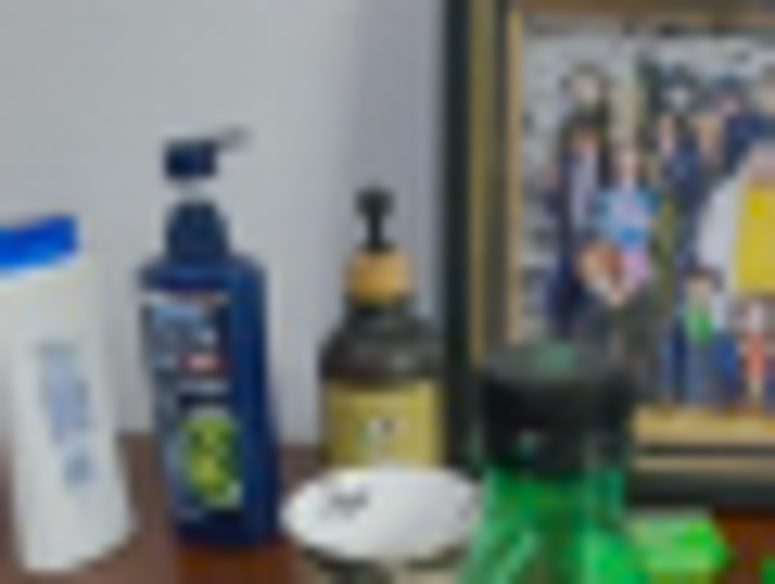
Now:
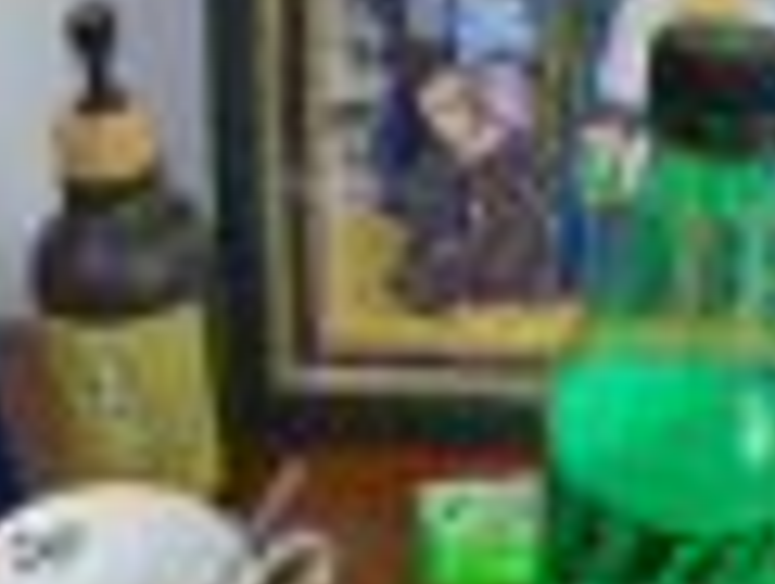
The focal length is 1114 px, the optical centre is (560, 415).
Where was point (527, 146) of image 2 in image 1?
[649, 295]
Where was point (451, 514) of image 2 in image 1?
hidden
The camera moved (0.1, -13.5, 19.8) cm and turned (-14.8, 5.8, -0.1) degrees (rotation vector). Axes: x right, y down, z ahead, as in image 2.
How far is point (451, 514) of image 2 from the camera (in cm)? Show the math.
In image 1: hidden, so can't triangulate
Estimated depth ~ 43.2 cm
